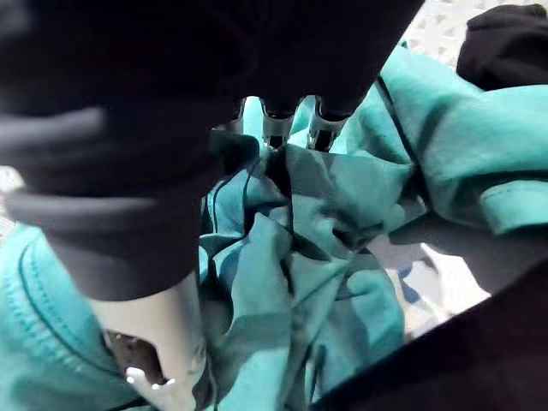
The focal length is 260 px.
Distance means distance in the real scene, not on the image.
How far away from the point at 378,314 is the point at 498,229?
0.213 feet

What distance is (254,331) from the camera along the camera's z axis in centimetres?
9.9

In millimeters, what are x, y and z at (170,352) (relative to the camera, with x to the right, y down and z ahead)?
(-26, 38, 72)

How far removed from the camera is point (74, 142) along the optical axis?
41 mm

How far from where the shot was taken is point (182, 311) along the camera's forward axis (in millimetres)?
69

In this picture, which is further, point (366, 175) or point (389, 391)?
point (366, 175)

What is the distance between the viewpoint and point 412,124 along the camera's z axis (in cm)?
13.5

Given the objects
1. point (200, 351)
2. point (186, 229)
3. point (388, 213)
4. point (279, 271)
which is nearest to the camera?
point (186, 229)

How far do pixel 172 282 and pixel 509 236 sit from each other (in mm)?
161

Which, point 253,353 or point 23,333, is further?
point 253,353

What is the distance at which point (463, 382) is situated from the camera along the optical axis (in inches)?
3.68

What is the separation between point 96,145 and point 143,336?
0.162 ft

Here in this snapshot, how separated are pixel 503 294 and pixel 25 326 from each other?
6.72 inches

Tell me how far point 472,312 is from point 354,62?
0.113 metres

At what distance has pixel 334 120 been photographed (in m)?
0.112

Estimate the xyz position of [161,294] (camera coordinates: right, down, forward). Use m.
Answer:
(-0.025, 0.019, 0.063)

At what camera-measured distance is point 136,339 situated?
0.218 ft

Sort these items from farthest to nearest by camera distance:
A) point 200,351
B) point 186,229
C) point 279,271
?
1. point 279,271
2. point 200,351
3. point 186,229

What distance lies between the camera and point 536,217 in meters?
0.103

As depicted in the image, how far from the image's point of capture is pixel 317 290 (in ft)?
0.384

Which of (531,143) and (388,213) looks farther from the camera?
(388,213)

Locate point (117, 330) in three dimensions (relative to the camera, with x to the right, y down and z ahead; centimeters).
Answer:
(-3.7, 2.9, 6.6)

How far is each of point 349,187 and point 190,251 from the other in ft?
0.308
